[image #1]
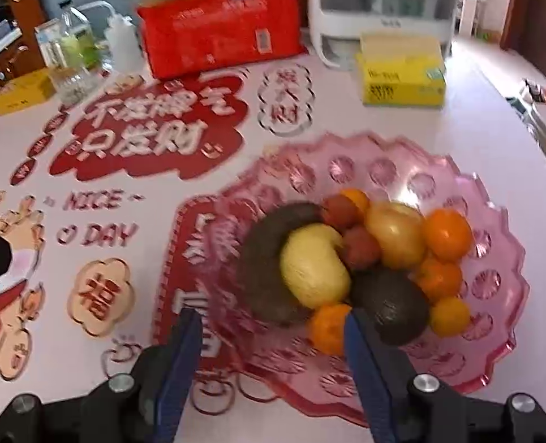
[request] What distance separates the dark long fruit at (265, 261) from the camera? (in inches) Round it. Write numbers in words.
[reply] Ten inches
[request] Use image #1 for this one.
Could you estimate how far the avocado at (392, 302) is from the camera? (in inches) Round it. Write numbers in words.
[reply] Ten inches
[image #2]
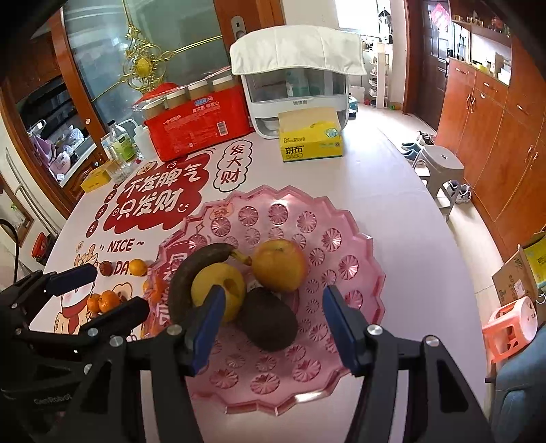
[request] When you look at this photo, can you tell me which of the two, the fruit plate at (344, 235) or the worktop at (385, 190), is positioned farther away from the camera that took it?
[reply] The worktop
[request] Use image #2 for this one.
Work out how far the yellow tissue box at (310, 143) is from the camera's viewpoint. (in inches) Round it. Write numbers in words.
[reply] Sixteen inches
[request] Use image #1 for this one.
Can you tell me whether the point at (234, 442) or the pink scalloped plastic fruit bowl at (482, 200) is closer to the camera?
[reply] The point at (234, 442)
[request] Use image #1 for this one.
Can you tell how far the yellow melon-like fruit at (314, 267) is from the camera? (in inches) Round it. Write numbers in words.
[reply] Ten inches
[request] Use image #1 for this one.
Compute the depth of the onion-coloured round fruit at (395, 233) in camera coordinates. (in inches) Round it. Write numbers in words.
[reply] Eleven inches
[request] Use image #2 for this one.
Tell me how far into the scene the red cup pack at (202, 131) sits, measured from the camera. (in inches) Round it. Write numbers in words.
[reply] Twenty inches
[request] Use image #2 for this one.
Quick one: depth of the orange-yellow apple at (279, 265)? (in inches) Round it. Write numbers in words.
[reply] Nine inches
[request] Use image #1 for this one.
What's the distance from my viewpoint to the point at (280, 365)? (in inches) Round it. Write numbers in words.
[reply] Nine inches
